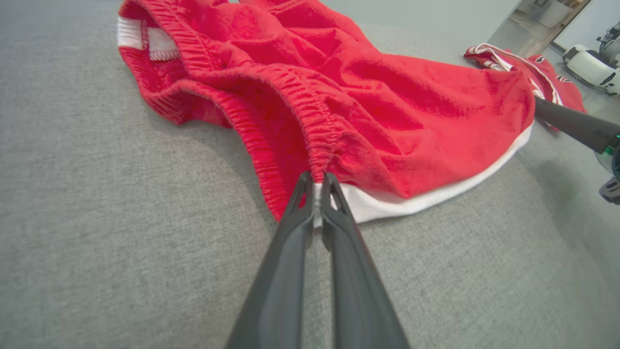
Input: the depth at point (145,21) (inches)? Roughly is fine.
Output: 6 inches.
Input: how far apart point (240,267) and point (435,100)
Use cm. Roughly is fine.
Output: 19 centimeters.
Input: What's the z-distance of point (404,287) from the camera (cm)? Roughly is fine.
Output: 12 centimeters.
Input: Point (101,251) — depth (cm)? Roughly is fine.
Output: 9 centimeters.
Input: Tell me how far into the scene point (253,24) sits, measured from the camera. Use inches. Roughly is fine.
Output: 6 inches.
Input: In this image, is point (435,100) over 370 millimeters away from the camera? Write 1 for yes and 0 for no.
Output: 0
